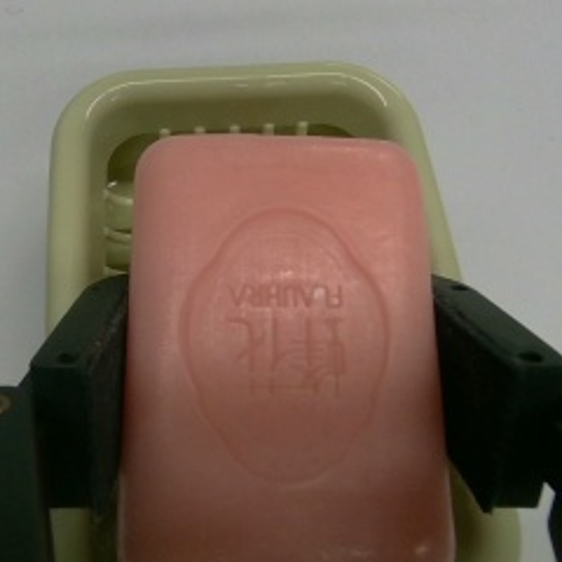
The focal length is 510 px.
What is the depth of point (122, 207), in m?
0.12
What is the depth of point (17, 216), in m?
0.14
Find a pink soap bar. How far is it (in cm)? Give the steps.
Location: (284, 467)
Opposite edges: (129, 348), (434, 348)
Apparent size = 434 - 129 = 305 px
True size ≈ 4.8 cm
Depth = focal length · true size / apparent size = 510 · 4.8 / 305 = 8.0 cm
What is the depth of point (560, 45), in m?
0.17
